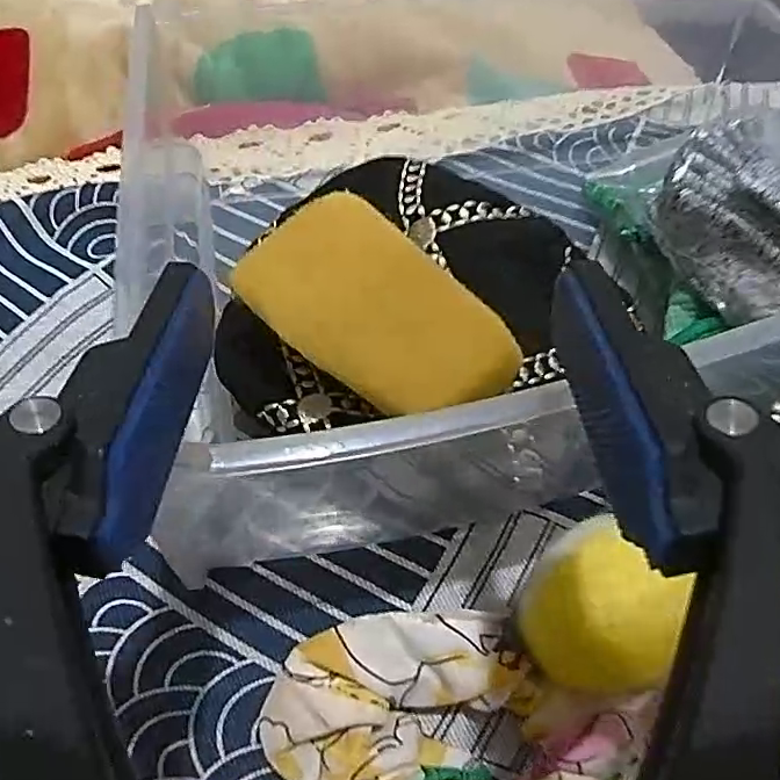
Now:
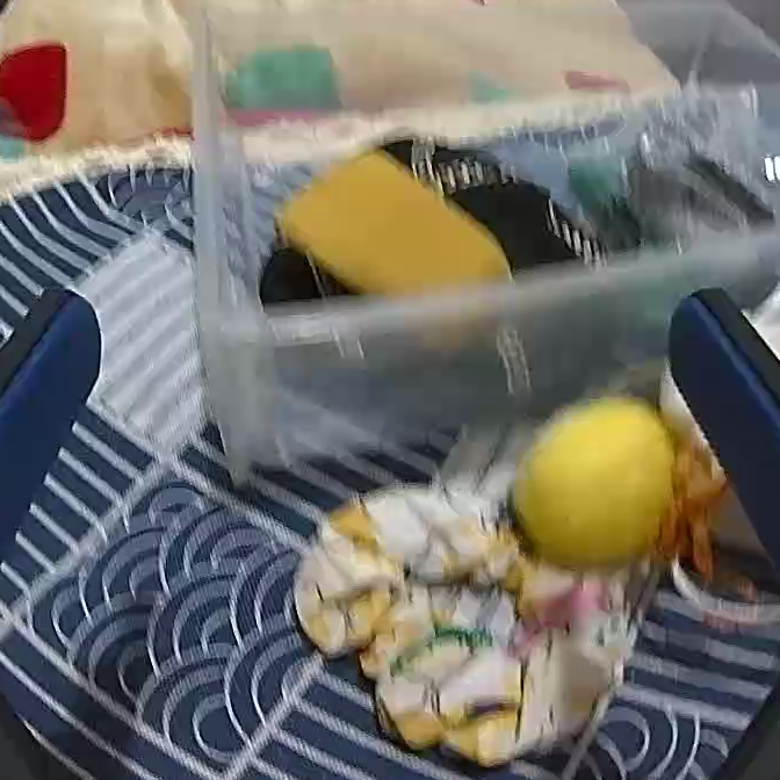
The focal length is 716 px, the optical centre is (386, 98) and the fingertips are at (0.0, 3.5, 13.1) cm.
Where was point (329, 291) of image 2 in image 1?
[294, 364]
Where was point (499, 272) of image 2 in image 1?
[504, 355]
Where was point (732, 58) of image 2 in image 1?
[764, 54]
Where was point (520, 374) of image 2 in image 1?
[530, 470]
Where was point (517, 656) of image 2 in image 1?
out of view
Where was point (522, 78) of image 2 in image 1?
[523, 63]
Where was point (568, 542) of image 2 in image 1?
[581, 671]
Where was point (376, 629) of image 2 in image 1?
[355, 776]
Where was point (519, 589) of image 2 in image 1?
[525, 715]
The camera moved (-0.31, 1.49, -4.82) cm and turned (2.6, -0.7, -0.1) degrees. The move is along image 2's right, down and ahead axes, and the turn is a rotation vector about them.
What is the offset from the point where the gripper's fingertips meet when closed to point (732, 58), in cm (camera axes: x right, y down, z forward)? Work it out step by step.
In image 1: (764, 54)
Lens distortion: too large to triangulate
Estimated depth ≈ 32.2 cm
Right of the camera ≈ 17.0 cm
Down from the camera ≈ -2.0 cm
From the fingertips = (right, down, depth) − fingertips = (17.0, -2.0, 32.2) − (0.0, 3.5, 13.1) = (17.0, -5.5, 19.1) cm
Would closing now pinch that exact spot? no
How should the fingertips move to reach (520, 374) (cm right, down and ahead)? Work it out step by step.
In image 1: (530, 470)
Lens distortion: too large to triangulate
Estimated depth ≈ 18.9 cm
Right of the camera ≈ 3.8 cm
Down from the camera ≈ 7.8 cm
From the fingertips = (right, down, depth) − fingertips = (3.8, 7.8, 18.9) − (0.0, 3.5, 13.1) = (3.8, 4.3, 5.8) cm
Would closing now pinch that exact spot? no
